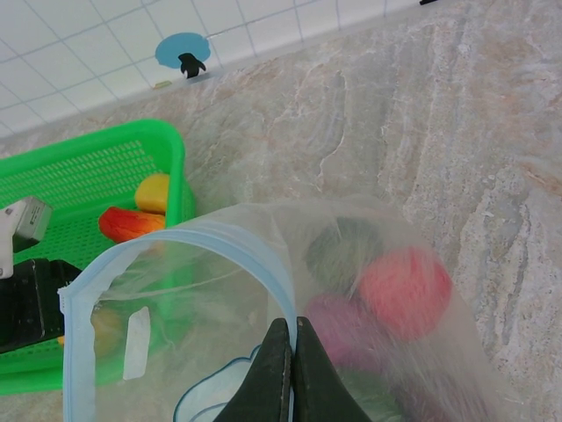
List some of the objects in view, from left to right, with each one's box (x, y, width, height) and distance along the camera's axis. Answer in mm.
green plastic basket: [0, 120, 195, 275]; 439 mm
red orange toy pepper: [98, 207, 67, 36]; 390 mm
yellow toy fruit: [134, 173, 35, 42]; 398 mm
purple ball: [304, 295, 84, 78]; 293 mm
dark green object: [306, 217, 79, 77]; 338 mm
dark green object: [337, 368, 68, 54]; 274 mm
red ball: [359, 247, 93, 93]; 299 mm

